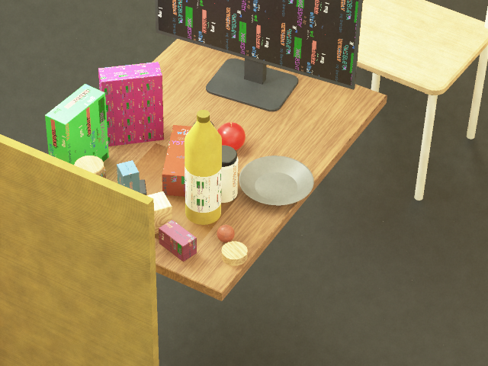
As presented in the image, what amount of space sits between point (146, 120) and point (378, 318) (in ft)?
3.364

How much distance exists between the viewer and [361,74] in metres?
5.008

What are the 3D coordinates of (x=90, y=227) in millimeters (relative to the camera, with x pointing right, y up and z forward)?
(-311, -90, 2794)

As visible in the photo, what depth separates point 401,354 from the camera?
13.130ft

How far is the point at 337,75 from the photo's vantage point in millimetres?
3632

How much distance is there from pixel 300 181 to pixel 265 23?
1.467 feet

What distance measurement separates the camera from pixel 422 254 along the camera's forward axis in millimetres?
4316

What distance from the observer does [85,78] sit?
195.07 inches

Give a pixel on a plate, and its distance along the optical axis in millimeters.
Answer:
(276, 180), 3490 millimeters

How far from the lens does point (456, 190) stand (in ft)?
14.910

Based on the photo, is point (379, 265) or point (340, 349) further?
point (379, 265)

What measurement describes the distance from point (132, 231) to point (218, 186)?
2.000 feet

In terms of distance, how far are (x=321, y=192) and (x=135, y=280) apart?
1776 millimetres

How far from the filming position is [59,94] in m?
4.882

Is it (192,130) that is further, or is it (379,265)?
(379,265)

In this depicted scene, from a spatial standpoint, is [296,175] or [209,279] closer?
[209,279]

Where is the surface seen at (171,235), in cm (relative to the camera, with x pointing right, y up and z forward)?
(-17.2, -12.3, 326.3)

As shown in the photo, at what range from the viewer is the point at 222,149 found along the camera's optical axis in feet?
11.072
